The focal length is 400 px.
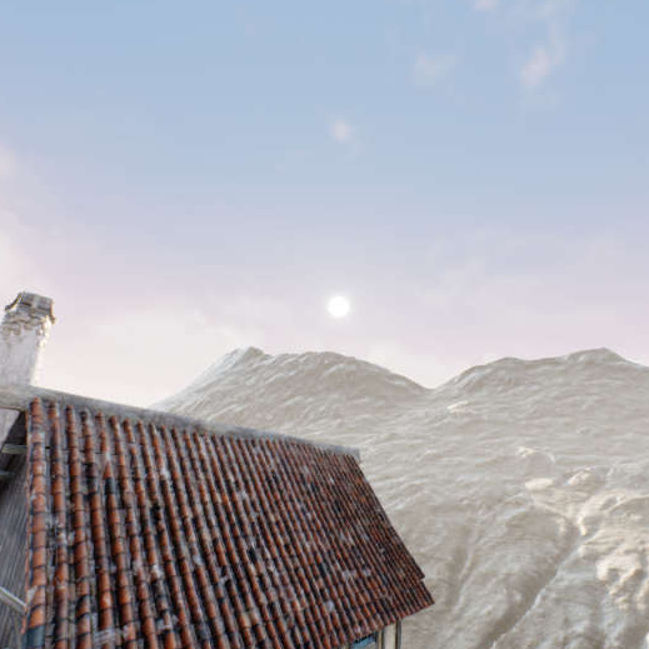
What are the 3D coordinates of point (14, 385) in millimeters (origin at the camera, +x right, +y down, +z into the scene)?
(-3878, 805, 4966)

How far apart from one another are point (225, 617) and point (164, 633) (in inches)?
32.5

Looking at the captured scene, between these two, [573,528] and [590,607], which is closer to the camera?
[590,607]

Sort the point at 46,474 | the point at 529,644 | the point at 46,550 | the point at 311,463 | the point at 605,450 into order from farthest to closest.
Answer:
the point at 605,450, the point at 529,644, the point at 311,463, the point at 46,474, the point at 46,550

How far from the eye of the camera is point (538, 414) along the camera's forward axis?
77.4 meters

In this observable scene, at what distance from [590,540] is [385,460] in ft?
101

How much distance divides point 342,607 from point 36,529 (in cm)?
459

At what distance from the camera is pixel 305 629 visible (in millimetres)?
5207

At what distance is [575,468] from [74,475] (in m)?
60.6

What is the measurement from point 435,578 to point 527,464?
30425 millimetres

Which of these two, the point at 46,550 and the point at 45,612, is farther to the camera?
the point at 46,550

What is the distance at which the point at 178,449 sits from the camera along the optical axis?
246 inches

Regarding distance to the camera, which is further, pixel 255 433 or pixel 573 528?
pixel 573 528

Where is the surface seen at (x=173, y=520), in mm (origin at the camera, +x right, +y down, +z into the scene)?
(-2034, 2677, 5184)

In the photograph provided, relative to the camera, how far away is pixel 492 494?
44.1 metres

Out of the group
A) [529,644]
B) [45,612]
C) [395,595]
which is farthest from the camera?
[529,644]

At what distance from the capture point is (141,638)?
12.6 feet

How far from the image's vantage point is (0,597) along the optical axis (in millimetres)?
4384

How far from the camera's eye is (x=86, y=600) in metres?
3.77

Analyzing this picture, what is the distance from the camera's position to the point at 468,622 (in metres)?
25.2

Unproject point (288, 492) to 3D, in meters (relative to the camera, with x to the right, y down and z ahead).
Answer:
(-0.69, 3.25, 7.39)

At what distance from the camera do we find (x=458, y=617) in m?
25.9

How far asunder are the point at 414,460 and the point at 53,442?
2360 inches
